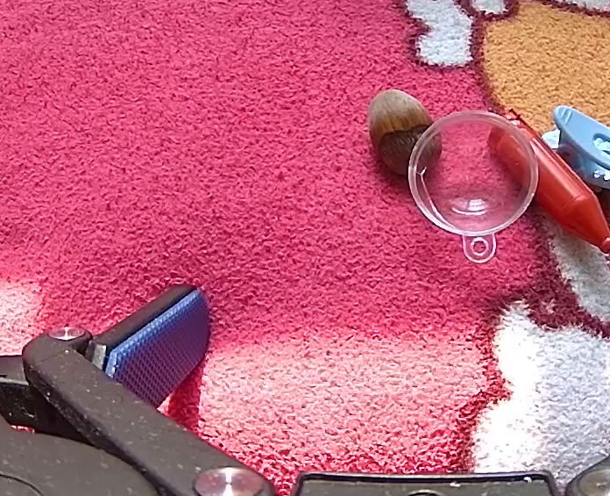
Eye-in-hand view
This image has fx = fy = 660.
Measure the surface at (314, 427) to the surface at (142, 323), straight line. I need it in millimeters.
48mm.
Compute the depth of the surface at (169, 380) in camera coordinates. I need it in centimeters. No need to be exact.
13cm.
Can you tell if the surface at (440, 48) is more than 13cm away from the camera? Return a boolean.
True
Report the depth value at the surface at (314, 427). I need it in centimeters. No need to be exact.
14cm.
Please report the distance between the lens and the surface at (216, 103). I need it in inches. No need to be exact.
7in.
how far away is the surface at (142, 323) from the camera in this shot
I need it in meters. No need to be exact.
0.12m.
